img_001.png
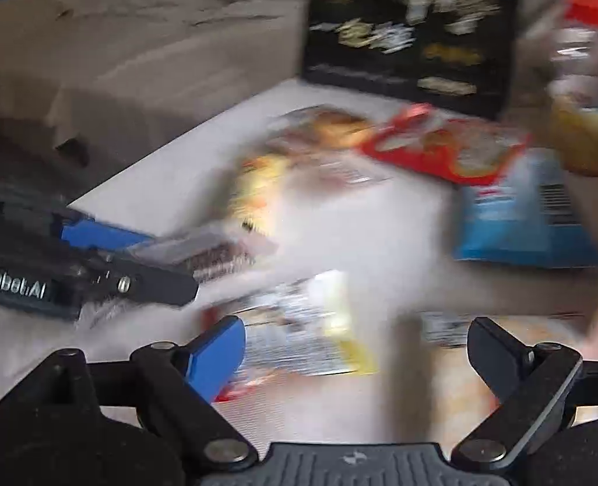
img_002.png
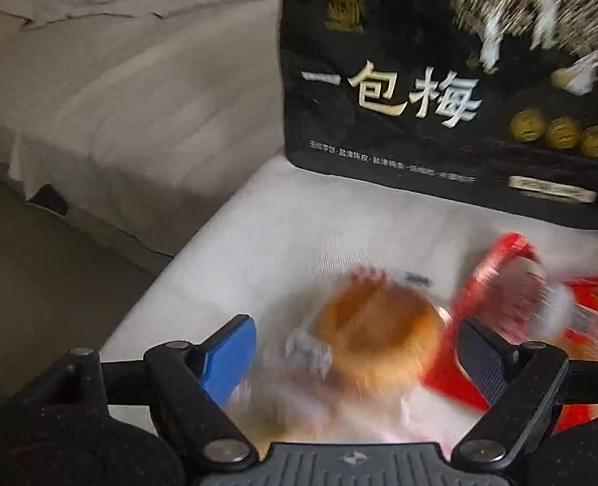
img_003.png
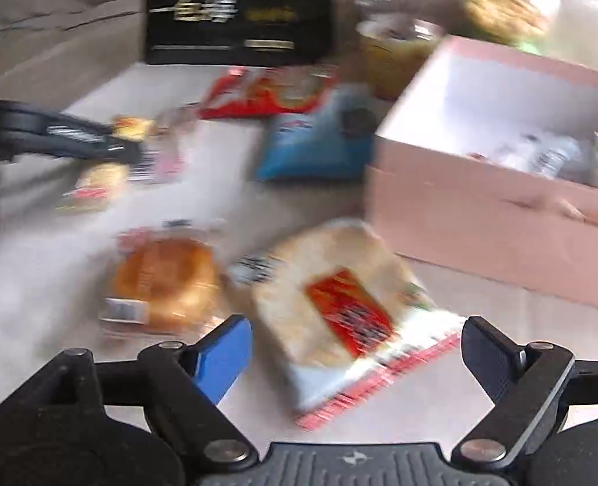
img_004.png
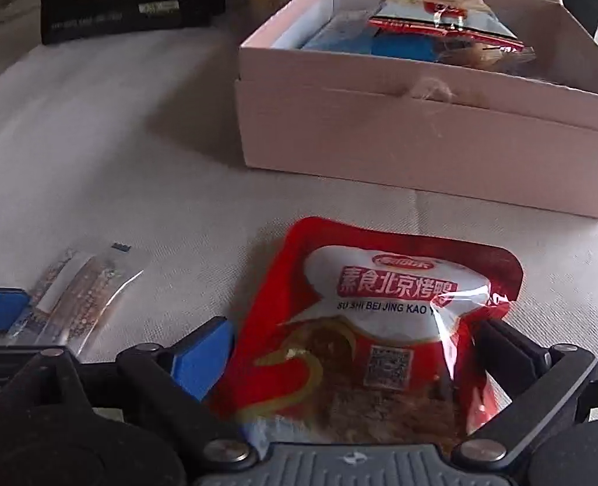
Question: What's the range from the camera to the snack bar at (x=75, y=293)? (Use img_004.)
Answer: 17.6 cm

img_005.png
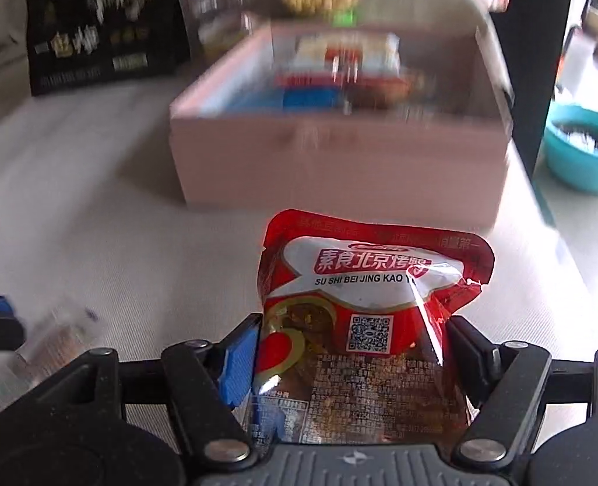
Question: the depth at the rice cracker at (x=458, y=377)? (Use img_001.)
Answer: 17.3 cm

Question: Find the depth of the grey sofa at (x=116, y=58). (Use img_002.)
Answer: 76.0 cm

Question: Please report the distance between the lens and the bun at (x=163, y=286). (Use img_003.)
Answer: 20.4 cm

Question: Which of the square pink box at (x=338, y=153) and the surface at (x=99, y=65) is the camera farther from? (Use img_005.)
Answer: the surface at (x=99, y=65)

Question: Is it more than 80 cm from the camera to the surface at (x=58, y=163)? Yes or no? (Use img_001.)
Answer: yes

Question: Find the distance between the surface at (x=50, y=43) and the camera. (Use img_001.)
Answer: 124.5 cm

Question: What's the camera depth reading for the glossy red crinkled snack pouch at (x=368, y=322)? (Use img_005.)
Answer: 11.9 cm

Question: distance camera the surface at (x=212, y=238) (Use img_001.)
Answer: 20.7 cm

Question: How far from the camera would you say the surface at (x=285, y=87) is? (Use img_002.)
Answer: 27.3 cm

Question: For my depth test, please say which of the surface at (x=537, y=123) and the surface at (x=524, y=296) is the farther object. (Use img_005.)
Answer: the surface at (x=537, y=123)

